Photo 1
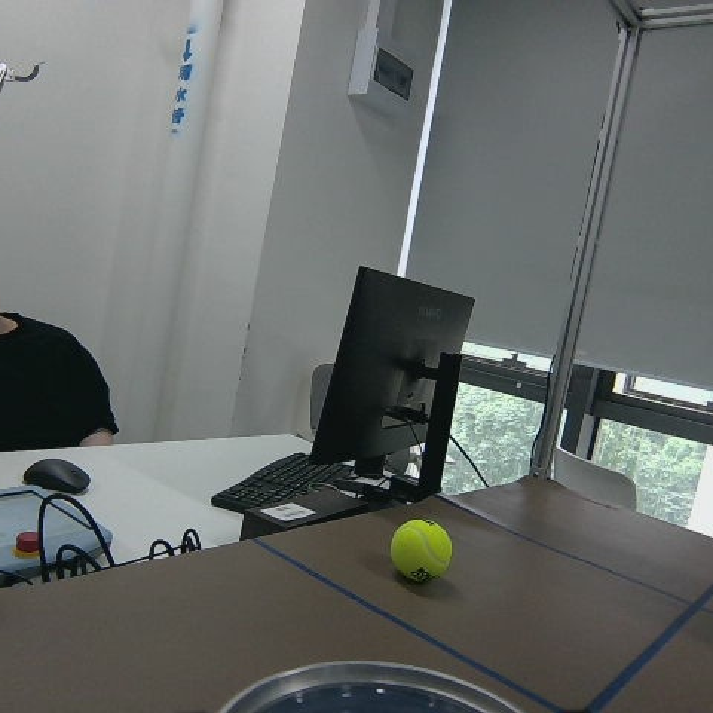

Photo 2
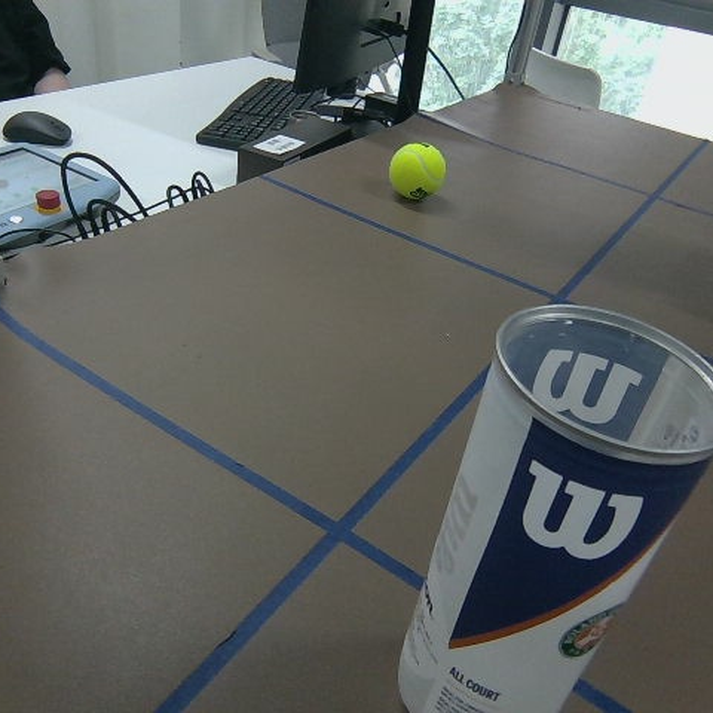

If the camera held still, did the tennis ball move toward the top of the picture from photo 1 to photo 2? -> yes
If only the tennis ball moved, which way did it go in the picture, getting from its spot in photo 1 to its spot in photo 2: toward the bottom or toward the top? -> toward the top
